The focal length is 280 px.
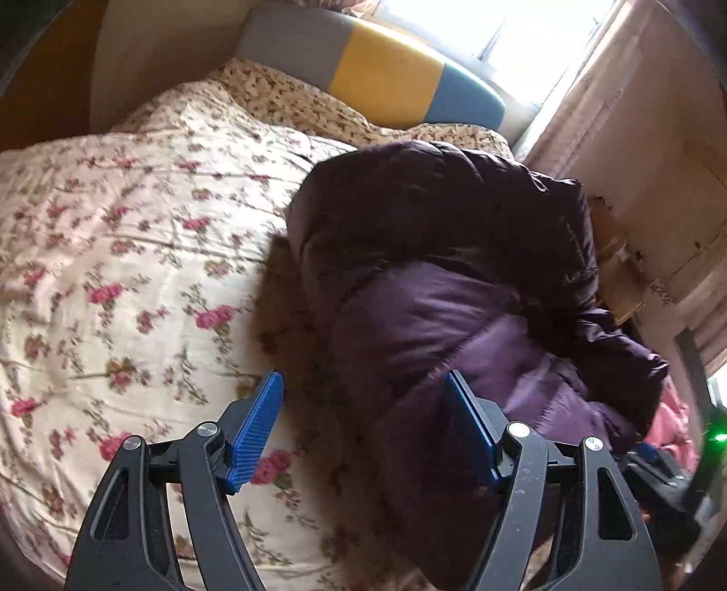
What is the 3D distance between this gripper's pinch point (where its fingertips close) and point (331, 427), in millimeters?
77

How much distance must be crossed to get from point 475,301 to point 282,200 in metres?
0.268

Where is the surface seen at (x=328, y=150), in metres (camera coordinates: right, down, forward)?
(-0.079, -0.343, 0.559)

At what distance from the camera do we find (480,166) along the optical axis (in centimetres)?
15.7

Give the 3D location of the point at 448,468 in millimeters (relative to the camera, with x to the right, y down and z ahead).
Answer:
(32, 63, 90)

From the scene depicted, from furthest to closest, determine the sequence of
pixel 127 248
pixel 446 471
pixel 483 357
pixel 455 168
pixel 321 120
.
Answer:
pixel 321 120, pixel 127 248, pixel 455 168, pixel 483 357, pixel 446 471

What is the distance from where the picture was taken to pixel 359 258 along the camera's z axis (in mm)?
157

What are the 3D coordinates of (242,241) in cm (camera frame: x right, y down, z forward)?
(-11.8, -6.1, 25.1)

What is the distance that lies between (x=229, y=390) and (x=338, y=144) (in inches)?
25.23

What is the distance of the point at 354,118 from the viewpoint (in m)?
0.779

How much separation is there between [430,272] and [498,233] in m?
0.057

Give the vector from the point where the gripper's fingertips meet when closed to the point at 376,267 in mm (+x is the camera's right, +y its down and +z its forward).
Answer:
(8, -54, 22)

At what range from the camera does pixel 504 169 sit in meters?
0.154

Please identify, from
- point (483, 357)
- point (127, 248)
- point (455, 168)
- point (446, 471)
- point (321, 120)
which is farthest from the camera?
point (321, 120)

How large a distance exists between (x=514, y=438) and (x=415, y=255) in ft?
0.381

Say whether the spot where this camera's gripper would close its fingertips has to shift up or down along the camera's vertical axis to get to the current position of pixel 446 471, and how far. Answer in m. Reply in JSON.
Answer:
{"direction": "down", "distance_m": 0.029}

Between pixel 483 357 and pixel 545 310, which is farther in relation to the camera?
pixel 545 310

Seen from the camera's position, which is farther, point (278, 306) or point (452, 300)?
point (278, 306)

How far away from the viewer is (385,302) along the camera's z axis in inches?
5.49

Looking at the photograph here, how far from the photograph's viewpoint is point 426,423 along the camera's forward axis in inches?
4.09

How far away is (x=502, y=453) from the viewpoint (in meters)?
0.064

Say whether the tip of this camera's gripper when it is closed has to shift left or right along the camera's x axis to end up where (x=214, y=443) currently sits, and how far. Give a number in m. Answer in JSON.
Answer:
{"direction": "left", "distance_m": 0.043}

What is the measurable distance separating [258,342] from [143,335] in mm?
91

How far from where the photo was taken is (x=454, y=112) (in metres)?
0.895

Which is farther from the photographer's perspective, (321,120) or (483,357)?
(321,120)

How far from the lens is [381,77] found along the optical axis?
0.751 m

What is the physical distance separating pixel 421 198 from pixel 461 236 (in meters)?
0.033
